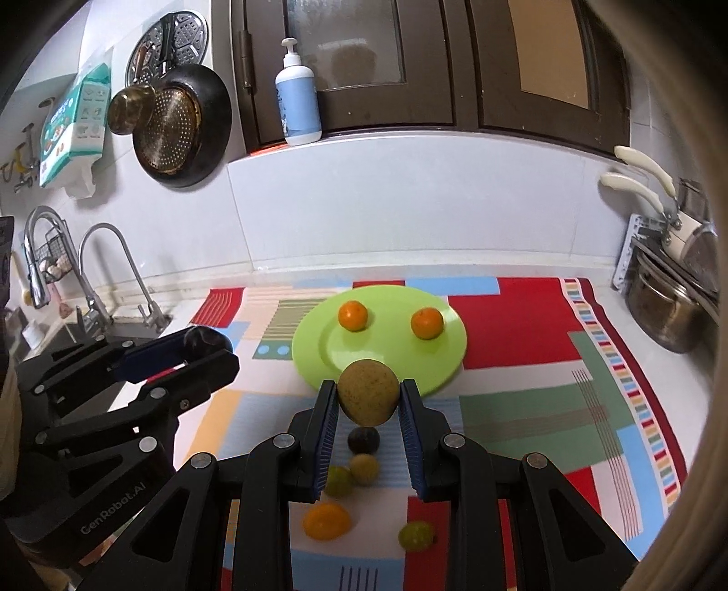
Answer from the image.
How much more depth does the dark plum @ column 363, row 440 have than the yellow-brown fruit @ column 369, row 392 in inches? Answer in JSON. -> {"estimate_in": 4.9}
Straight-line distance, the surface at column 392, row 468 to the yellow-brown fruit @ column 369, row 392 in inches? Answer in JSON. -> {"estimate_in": 6.5}
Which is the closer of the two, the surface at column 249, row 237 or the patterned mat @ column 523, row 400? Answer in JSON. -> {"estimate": "patterned mat @ column 523, row 400"}
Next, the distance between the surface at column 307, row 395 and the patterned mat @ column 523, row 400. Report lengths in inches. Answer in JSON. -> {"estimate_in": 9.6}
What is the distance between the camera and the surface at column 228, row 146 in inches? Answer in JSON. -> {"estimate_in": 14.1}
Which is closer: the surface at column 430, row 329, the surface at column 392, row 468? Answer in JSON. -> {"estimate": "surface at column 392, row 468"}
